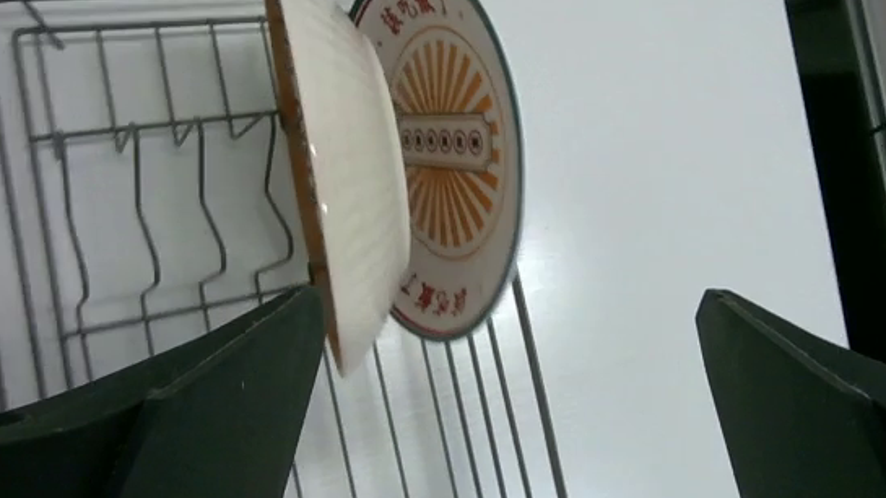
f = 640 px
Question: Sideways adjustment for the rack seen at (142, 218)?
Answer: left by 8.5 inches

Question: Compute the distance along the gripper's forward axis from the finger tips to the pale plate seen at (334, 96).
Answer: 3.8 inches

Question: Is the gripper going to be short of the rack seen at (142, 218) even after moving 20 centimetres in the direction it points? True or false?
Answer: false

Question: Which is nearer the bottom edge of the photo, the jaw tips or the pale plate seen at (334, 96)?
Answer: the jaw tips

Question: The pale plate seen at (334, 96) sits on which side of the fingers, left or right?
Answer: left

